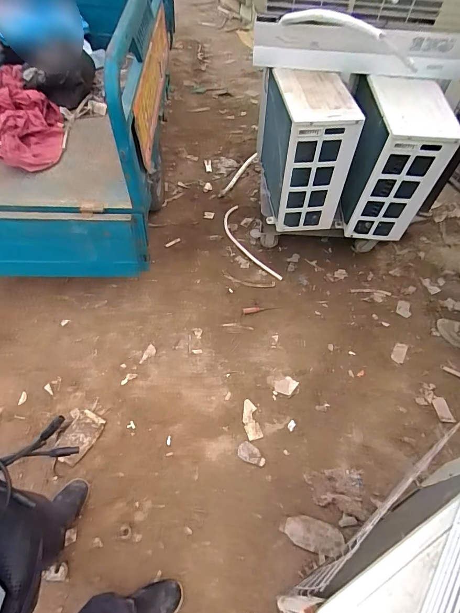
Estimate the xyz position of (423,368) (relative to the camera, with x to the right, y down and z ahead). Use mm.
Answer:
(886, 285, 1582)

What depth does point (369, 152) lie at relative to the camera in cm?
144.3

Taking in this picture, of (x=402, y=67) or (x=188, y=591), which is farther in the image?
(x=402, y=67)

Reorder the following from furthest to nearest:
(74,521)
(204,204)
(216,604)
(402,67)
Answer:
1. (204,204)
2. (402,67)
3. (74,521)
4. (216,604)

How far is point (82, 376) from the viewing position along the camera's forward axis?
149.2 cm

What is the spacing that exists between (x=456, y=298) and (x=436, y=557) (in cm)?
148.5

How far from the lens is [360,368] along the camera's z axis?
154.4cm

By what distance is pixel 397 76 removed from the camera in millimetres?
1386

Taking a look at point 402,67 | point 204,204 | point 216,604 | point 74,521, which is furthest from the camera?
point 204,204

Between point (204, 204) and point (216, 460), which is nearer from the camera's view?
point (216, 460)

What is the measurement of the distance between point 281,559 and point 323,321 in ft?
3.25

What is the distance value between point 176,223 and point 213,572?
5.714 ft

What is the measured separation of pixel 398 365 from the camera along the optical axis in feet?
5.20

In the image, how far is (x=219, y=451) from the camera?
1320 mm

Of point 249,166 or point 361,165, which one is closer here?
point 361,165

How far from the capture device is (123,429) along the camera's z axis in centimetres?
136.2

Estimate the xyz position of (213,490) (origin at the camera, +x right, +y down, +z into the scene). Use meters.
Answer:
(-0.060, 0.667, 1.249)

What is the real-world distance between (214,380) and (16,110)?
1.53m

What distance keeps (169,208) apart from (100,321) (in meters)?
0.95

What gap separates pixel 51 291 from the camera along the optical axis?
1.77 meters

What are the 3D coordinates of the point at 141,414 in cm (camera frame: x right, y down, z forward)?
(-36.0, 43.6, 139.8)

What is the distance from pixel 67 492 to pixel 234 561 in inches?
24.43

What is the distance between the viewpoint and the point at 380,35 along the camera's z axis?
1.24 metres
